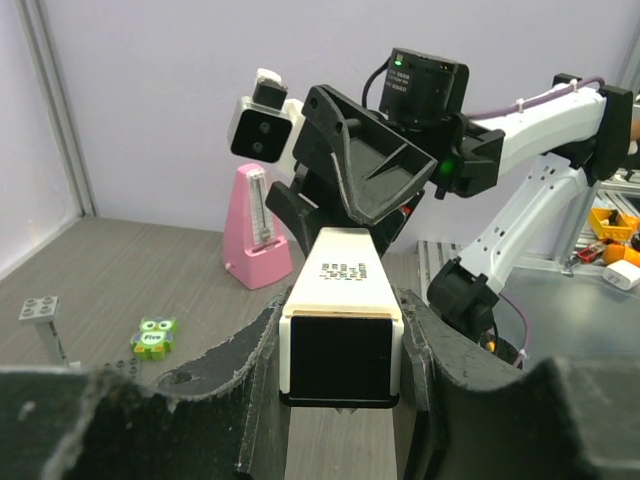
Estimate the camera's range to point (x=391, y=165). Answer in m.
approx. 0.269 m

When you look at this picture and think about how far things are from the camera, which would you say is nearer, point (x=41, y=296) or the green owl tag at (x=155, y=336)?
the green owl tag at (x=155, y=336)

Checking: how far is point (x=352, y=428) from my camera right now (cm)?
approx. 53.6 cm

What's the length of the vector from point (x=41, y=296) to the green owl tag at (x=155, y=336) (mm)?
approx. 241 mm

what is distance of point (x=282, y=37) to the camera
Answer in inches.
approx. 29.2 in

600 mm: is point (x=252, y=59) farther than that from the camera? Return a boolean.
true

